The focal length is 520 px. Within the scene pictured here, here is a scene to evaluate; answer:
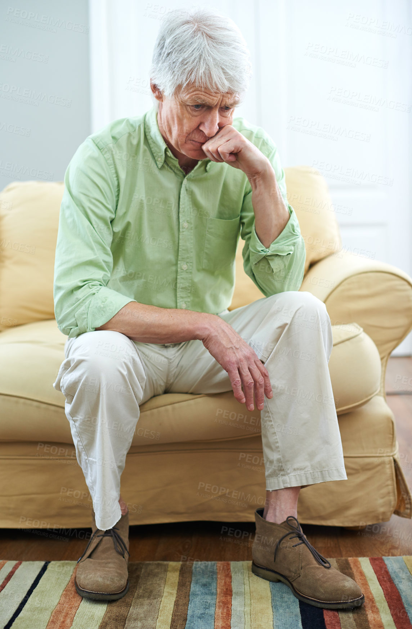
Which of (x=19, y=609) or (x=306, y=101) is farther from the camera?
(x=306, y=101)

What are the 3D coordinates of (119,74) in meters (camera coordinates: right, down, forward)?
(-0.46, -1.26, 2.72)

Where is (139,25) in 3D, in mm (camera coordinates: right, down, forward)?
(-346, -1515, 2717)

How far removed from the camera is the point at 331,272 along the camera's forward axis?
1.42 meters

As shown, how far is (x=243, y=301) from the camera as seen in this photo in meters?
1.66

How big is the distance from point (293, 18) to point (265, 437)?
2509 mm

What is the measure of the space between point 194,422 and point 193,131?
620 mm

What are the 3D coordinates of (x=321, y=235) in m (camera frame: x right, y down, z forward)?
(0.36, -0.25, 1.61)

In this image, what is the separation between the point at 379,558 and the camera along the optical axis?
1.09 meters

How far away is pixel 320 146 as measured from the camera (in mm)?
2840

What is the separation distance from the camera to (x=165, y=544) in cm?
121

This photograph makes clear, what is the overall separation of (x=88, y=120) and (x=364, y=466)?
233 centimetres

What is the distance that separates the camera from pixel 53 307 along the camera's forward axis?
167cm

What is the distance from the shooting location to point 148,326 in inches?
41.8

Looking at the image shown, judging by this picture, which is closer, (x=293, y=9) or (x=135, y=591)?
(x=135, y=591)

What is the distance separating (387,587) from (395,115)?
99.3 inches

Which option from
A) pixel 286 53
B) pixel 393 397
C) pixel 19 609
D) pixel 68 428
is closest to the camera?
pixel 19 609

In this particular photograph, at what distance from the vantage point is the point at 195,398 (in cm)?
114

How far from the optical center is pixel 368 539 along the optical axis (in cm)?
120

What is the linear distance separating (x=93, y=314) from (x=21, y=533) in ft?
2.05

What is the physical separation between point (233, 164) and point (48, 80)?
208 cm

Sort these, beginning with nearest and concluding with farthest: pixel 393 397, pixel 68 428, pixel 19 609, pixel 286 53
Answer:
pixel 19 609 < pixel 68 428 < pixel 393 397 < pixel 286 53

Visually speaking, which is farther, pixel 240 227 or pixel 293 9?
pixel 293 9
